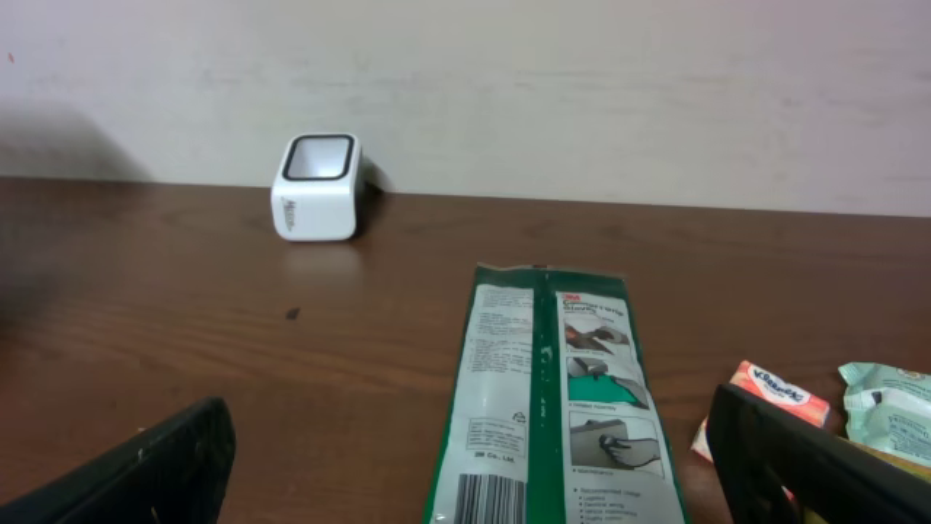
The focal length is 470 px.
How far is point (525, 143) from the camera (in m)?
0.59
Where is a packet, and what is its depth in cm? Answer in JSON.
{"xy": [557, 459], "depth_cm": 26.6}
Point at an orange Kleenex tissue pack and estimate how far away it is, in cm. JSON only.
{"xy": [806, 402], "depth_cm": 28.4}
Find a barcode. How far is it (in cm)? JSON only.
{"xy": [492, 495], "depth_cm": 24.5}
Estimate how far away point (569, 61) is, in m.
0.53
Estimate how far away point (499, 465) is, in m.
0.26
